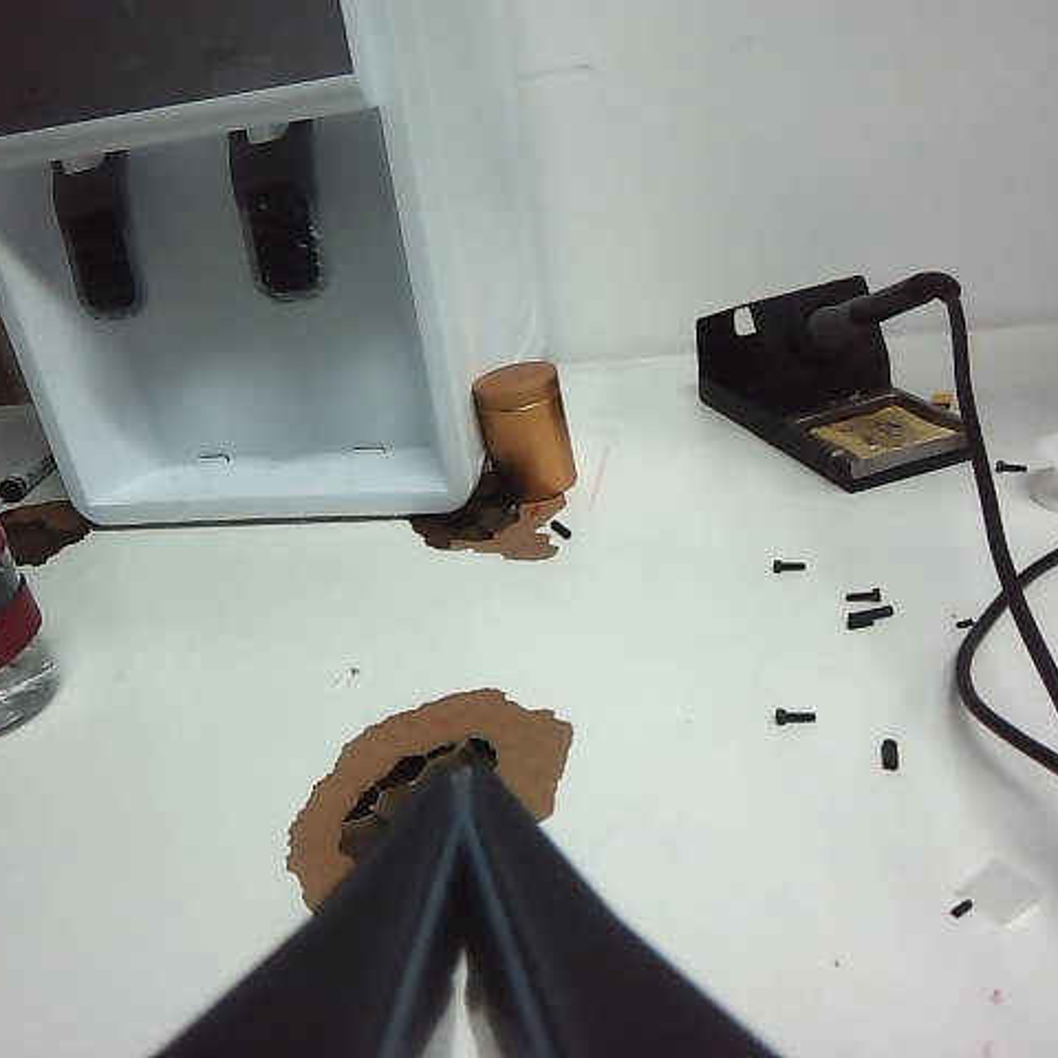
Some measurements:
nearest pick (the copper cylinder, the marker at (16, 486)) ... The copper cylinder
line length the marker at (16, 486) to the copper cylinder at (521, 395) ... 14.6 inches
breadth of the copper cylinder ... 1.8 inches
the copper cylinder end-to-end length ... 2.9 inches
